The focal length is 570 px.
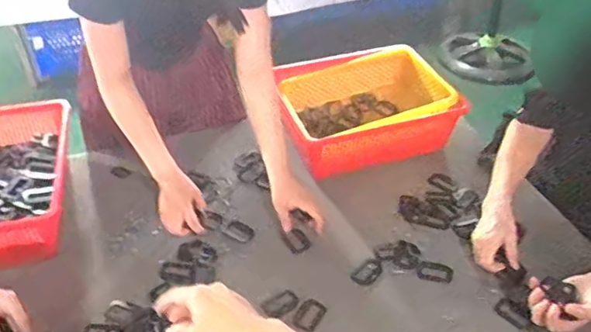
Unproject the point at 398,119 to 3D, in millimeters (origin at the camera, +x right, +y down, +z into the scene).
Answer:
(211, -96, 1178)

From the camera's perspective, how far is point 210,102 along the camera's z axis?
120.2 centimetres

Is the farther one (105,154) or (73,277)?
(105,154)

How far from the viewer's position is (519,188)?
123.4 centimetres

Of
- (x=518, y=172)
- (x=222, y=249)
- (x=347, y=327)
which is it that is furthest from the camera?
(x=518, y=172)

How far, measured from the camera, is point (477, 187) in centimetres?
118.5

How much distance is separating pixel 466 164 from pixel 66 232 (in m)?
0.844

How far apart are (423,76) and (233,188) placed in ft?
1.655

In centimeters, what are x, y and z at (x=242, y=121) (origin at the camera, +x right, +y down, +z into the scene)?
(-11.3, -9.5, 122.2)

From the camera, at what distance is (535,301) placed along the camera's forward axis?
2.954 ft

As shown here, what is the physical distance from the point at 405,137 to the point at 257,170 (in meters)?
0.315

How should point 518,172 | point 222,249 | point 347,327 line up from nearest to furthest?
point 347,327 → point 222,249 → point 518,172

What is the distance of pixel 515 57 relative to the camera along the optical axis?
2.700 metres

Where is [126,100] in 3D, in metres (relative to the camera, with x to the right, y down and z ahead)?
(-0.313, -0.121, 1.057)

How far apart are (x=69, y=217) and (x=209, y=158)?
0.320 m

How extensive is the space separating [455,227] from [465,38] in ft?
6.118

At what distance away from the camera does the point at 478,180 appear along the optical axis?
1.196 meters

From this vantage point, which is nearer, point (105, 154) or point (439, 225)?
point (439, 225)

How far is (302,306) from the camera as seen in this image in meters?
0.961

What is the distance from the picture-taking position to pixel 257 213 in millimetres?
1126

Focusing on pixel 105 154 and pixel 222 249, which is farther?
pixel 105 154

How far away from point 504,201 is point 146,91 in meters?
0.753

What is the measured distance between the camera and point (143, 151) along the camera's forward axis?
3.576ft
